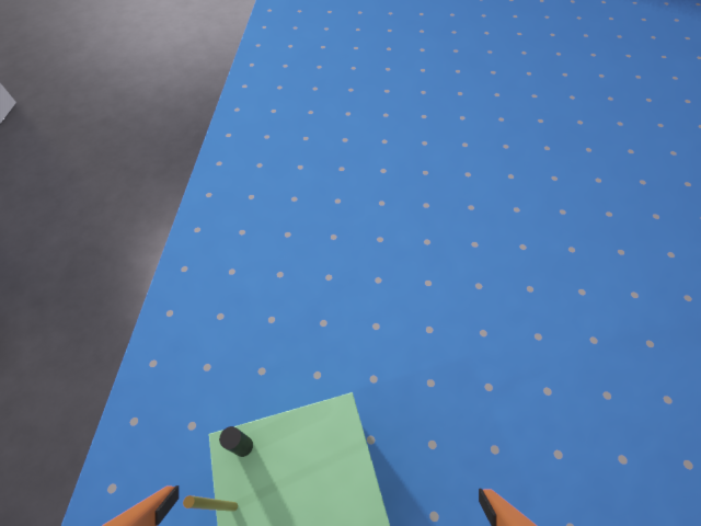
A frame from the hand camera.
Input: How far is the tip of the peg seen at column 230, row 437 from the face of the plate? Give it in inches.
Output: 1.1 in
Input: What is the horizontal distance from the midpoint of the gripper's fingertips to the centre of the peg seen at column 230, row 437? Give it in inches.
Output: 2.3 in
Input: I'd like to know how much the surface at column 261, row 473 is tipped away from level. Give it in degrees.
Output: 0 degrees
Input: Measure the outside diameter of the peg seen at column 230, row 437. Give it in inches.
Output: 0.4 in
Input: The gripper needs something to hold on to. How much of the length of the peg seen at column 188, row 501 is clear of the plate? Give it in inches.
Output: 2.6 in
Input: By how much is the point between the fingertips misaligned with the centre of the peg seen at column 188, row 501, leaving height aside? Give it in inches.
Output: 2.1 in
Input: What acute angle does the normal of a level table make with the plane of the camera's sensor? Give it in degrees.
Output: 58 degrees
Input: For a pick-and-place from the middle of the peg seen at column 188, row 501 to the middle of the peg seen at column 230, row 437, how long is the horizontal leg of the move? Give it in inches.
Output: 1.1 in
